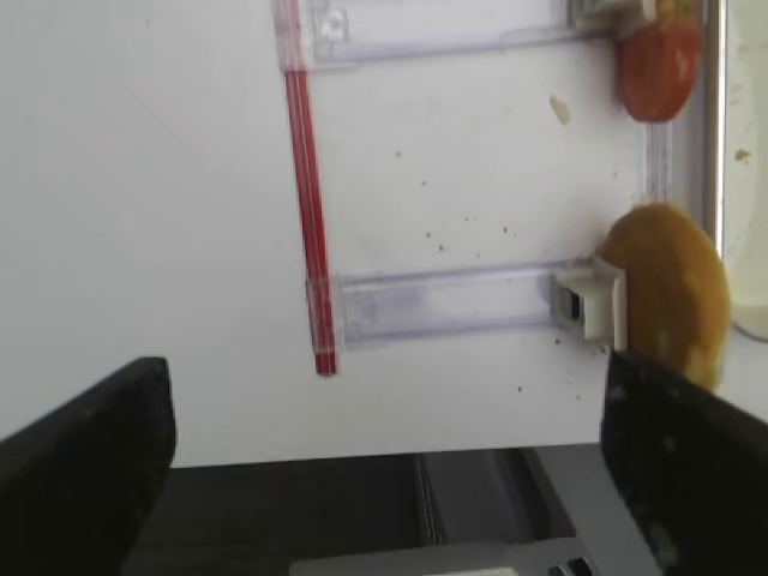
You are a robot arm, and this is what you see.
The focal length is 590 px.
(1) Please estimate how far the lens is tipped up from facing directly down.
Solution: ~14°
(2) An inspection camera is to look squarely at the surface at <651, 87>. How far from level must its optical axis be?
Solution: ~6°
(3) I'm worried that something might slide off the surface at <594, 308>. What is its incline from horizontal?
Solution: ~13°
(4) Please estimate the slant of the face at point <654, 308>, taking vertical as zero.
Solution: ~8°
